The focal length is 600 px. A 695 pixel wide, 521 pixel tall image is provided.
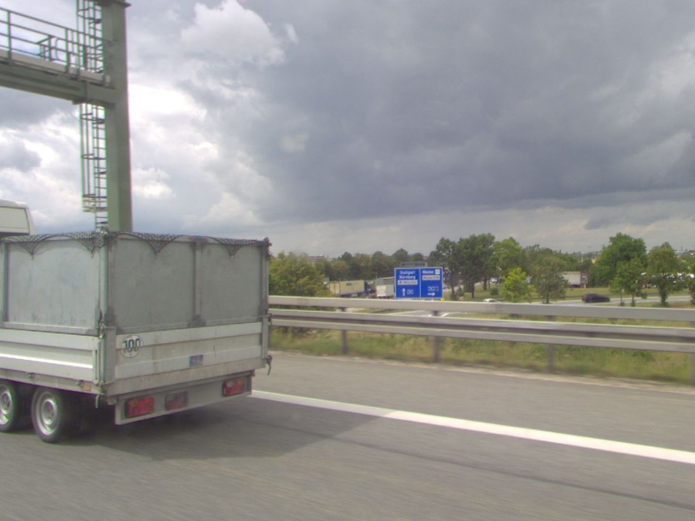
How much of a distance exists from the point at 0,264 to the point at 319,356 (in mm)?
5979

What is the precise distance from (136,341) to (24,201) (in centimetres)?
483

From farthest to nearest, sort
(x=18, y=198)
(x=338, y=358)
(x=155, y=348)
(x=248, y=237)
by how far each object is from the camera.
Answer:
(x=338, y=358) → (x=18, y=198) → (x=248, y=237) → (x=155, y=348)

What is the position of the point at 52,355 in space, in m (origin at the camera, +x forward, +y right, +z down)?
(5.56, -2.48, 0.78)

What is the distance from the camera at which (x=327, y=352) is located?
11.3 m

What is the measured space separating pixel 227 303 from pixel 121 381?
0.98m

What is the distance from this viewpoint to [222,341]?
526 cm

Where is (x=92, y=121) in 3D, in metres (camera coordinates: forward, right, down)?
(19.61, -7.60, -4.07)

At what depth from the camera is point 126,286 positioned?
4.92 meters

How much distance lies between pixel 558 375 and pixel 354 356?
148 inches

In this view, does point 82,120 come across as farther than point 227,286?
Yes

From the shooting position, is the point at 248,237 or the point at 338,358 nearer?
the point at 248,237

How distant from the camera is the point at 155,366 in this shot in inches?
187

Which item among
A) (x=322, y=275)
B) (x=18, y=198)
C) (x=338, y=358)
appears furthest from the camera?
(x=322, y=275)

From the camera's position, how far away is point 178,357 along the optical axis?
492 centimetres

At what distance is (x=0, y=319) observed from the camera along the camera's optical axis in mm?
6088

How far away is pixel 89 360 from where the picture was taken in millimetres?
5221

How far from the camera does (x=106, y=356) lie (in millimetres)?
5091

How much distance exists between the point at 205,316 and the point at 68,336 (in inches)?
45.4

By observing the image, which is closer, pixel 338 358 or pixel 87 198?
pixel 338 358

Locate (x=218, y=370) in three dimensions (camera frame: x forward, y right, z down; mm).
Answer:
(5205, -1049, 878)

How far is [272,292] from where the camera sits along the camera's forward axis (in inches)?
227

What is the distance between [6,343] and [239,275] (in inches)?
90.3
